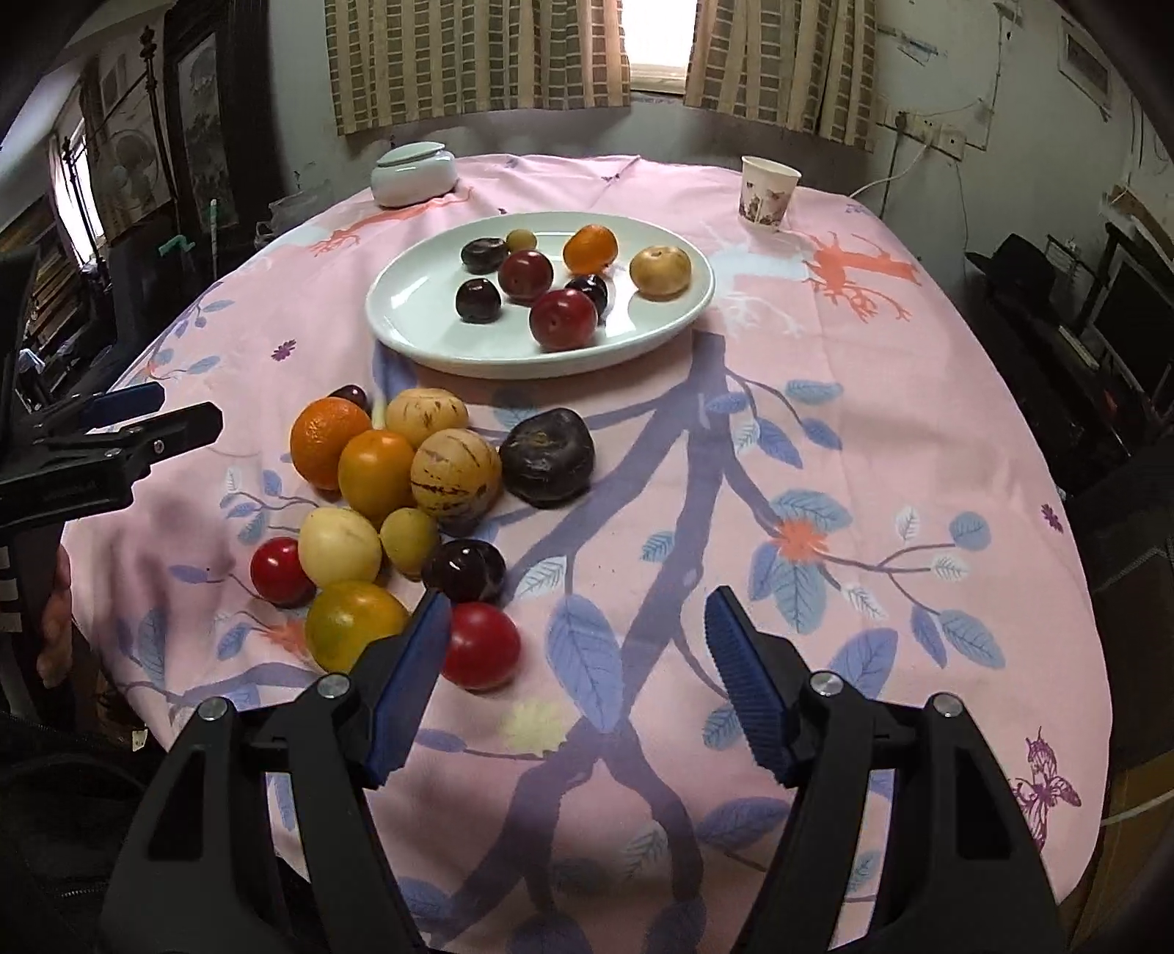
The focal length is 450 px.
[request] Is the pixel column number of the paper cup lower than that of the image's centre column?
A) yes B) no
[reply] B
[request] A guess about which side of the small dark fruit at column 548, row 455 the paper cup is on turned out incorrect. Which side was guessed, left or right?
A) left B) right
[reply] A
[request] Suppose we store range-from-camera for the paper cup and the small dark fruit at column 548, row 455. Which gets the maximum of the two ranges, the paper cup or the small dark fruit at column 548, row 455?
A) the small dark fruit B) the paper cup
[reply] B
